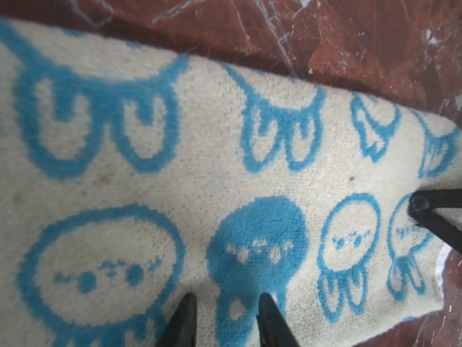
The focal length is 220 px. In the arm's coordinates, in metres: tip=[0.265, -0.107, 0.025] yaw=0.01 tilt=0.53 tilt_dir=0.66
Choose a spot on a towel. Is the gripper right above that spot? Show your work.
Towel: pixel (130, 174)
Going straight down, the gripper lands at: (223, 304)
Gap right in the image ≈ -0.033 m
Gap up in the image ≈ 0.054 m
Image right, in the arm's axes = (cos(yaw), sin(yaw)) = (cos(0.01), sin(0.01)) = (1.000, 0.010)
Image up, in the arm's axes = (-sin(yaw), cos(yaw)) = (-0.010, 1.000)
Move = gap right × image right + gap up × image up = -0.033 × (1.000, 0.010) + 0.054 × (-0.010, 1.000) = (-0.034, 0.054) m
Goal = tip + move = (0.265, -0.107) + (-0.034, 0.054) = (0.231, -0.053) m
Length of the move = √((-0.034)² + 0.054²) = 0.064 m
Lined up (within 0.02 m)? 0.064 ≥ 0.02, so no
